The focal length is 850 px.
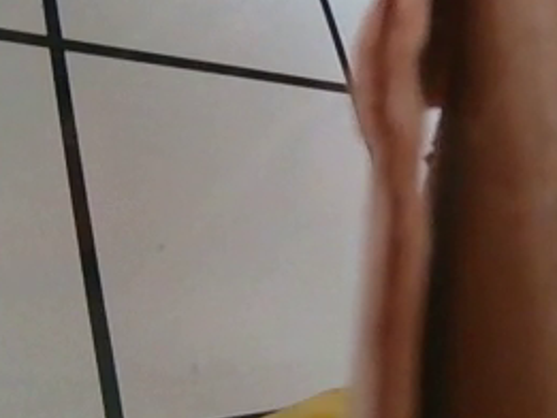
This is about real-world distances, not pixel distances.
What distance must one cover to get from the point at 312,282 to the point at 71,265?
0.214ft

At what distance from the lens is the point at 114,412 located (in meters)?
0.18

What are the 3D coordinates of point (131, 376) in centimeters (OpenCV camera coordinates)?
(-3.1, 3.5, 18.8)

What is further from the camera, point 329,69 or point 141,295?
point 329,69

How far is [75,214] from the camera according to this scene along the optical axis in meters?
0.20

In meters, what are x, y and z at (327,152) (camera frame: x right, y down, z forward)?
(0.015, -0.017, 0.255)

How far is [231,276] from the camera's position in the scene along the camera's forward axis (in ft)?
0.70

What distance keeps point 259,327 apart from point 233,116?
0.205 ft

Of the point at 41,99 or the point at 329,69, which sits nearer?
the point at 41,99

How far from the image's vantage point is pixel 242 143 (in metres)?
0.24

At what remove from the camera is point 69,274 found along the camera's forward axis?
7.51 inches

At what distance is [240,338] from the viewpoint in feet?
0.68

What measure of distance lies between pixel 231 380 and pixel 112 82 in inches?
3.22

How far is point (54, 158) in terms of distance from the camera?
0.662ft

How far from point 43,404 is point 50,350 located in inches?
0.43

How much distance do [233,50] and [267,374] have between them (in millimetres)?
99

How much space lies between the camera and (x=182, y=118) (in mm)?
229

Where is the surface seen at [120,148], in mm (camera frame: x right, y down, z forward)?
(-38, -15, 214)

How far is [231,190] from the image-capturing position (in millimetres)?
227
